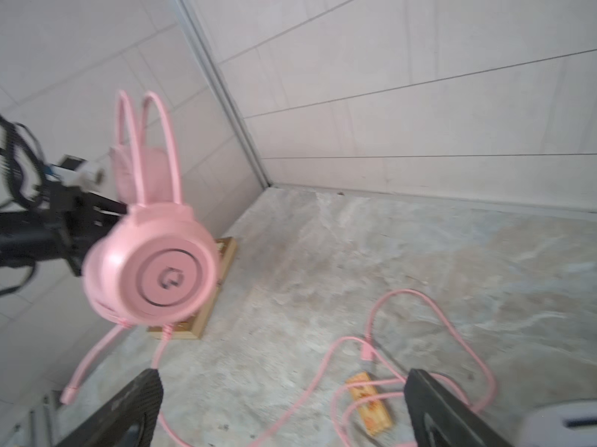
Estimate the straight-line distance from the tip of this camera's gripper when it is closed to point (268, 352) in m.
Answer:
0.34

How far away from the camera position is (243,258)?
0.59m

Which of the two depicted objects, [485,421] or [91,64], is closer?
[485,421]

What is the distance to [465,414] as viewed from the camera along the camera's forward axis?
68 mm

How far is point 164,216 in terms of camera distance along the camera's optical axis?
19.6cm

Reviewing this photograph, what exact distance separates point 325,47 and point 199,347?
1.865 feet

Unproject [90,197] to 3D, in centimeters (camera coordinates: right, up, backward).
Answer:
(-25.0, 2.9, -28.7)

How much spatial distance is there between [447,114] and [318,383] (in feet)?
1.45

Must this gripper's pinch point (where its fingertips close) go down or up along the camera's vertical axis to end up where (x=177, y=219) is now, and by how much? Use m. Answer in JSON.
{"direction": "up", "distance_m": 0.059}

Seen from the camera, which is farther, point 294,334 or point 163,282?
point 294,334

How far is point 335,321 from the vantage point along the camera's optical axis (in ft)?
1.30

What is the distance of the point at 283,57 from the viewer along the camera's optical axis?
541 mm

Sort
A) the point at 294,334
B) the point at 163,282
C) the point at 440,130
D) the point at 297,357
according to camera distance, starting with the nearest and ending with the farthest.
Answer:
1. the point at 163,282
2. the point at 297,357
3. the point at 294,334
4. the point at 440,130

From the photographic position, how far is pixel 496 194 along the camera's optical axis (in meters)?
0.47

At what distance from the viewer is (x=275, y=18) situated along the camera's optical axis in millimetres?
499

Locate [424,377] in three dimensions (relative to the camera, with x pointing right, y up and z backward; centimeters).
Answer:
(4.2, -4.8, -8.4)

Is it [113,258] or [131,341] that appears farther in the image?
[131,341]

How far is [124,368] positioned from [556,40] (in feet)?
2.69

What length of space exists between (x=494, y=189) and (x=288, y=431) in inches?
19.38

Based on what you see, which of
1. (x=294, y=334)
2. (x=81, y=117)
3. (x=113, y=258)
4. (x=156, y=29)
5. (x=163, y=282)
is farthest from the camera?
(x=156, y=29)

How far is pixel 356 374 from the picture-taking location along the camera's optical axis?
319mm

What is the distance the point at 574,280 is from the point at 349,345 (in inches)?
11.25

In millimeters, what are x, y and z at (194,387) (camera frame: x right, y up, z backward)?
(-173, -257, -392)

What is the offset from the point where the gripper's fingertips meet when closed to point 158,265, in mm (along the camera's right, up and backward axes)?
(-106, 24, -105)

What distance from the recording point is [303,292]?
0.46m

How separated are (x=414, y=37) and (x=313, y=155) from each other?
0.32m

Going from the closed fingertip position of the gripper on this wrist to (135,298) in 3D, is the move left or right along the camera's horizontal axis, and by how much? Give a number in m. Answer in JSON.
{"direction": "left", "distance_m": 0.122}
